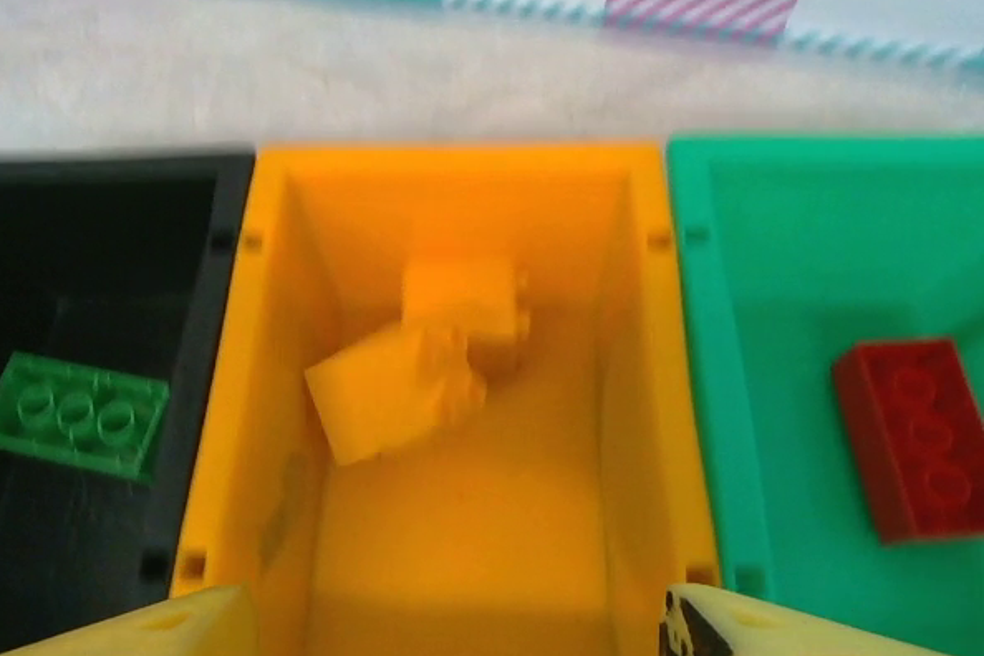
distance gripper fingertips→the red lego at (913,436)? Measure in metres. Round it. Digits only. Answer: 0.18
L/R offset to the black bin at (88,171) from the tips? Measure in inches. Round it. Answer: left 4
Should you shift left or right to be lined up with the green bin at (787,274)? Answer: right
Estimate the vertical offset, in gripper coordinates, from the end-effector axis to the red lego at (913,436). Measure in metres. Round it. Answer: down 0.04
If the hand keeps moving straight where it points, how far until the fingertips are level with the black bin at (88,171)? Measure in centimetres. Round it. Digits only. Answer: 14
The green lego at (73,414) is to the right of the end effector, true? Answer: No.
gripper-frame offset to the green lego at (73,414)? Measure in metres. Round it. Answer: left 0.13, then down 0.04, then forward 0.13
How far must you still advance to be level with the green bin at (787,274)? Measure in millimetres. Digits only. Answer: 153
